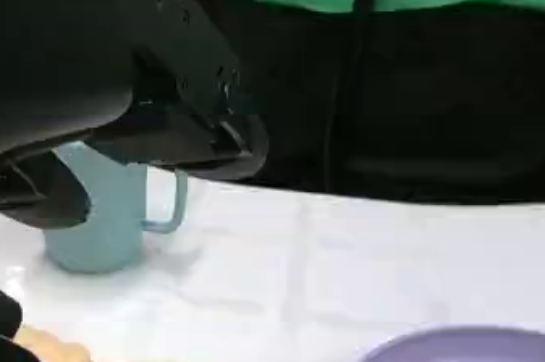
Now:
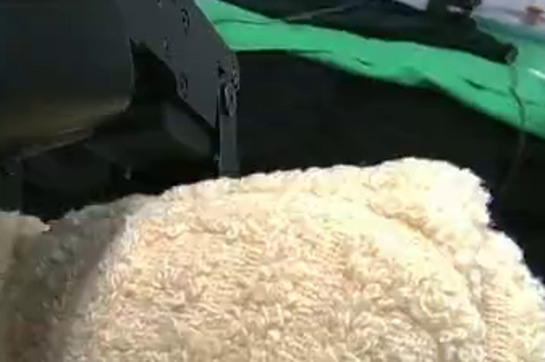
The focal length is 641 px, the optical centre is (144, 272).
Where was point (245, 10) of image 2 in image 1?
out of view
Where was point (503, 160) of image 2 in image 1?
out of view
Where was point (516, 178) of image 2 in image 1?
out of view
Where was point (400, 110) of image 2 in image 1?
out of view
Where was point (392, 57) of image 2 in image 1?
out of view
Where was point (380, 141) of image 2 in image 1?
out of view
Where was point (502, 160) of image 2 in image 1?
out of view
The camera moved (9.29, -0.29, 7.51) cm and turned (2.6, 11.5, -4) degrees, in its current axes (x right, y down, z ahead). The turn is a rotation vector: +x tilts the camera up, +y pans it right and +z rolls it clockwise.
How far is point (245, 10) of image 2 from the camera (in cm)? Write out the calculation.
In image 1: out of view, so can't triangulate
Estimated depth ≈ 86.4 cm
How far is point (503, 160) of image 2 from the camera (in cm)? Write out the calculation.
In image 1: out of view, so can't triangulate
Estimated depth ≈ 67.2 cm
